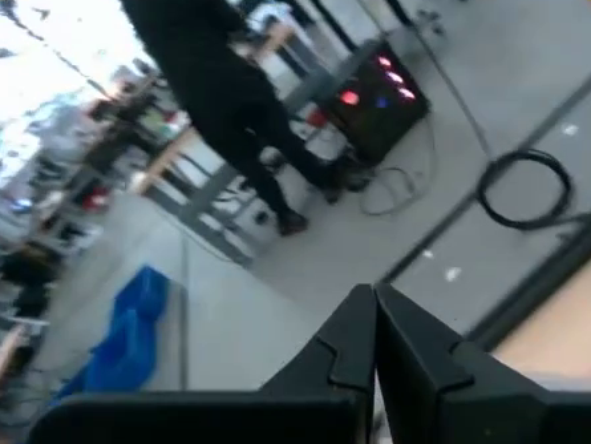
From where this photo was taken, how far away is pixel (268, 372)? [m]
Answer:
About 1.97m
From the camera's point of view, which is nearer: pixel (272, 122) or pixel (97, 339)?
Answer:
Pixel (272, 122)
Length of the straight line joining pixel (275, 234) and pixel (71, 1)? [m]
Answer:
About 2.90m
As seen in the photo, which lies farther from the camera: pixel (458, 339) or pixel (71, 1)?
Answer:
Pixel (71, 1)
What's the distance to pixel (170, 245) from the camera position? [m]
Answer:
About 4.10m
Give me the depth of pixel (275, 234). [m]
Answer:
About 2.76m
